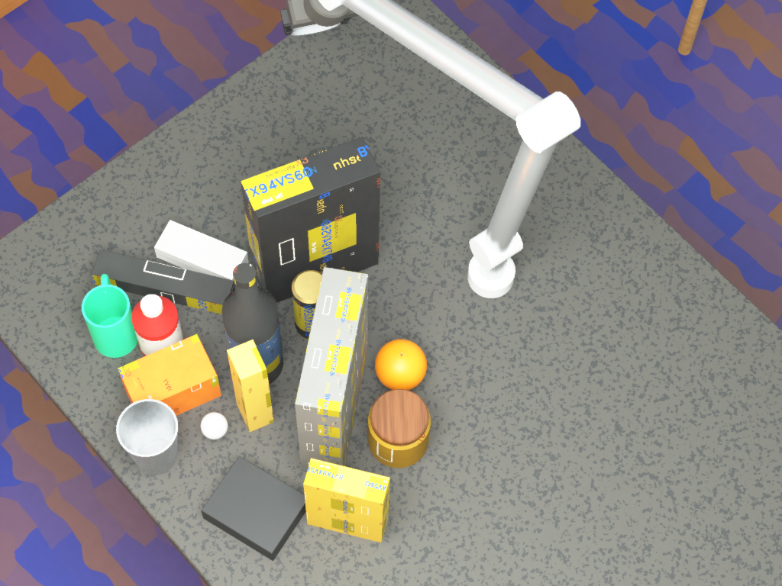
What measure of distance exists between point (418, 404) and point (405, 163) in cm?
45.4

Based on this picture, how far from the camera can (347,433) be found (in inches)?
89.35

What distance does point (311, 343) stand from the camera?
2.135m

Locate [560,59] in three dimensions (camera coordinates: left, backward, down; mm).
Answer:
(-369, -3565, -509)

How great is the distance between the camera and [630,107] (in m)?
3.515

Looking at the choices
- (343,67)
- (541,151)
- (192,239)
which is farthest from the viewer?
(343,67)

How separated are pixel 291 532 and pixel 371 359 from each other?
0.945 ft

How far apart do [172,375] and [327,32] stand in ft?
2.208

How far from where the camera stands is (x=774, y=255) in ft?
11.046

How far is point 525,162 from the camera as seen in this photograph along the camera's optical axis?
6.753 ft

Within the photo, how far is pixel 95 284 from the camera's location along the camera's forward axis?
8.052 ft

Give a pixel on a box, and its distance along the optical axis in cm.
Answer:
(314, 216), 225.7 cm

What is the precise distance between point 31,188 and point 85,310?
1.142 m

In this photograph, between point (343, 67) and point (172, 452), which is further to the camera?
point (343, 67)

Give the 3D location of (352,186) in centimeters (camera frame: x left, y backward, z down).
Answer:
(5.2, -222.8, -14.5)

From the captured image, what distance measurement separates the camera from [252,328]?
2215 mm

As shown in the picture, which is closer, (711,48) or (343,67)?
(343,67)

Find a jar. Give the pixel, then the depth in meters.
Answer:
[399, 428], 2.260 meters

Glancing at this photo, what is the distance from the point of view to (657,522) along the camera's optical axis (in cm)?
231.3
